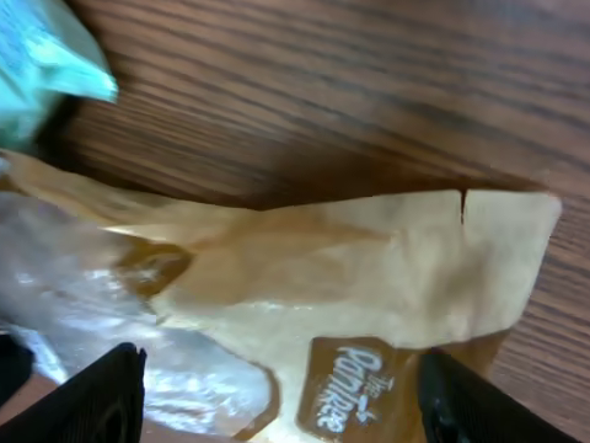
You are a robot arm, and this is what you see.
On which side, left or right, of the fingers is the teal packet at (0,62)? left
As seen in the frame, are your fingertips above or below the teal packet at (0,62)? Below
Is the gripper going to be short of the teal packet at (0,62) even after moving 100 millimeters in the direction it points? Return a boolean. False
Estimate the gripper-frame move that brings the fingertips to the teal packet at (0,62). 93 millimeters to the left, 64 millimeters up, 63 millimeters forward
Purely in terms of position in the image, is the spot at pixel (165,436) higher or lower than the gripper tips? Lower
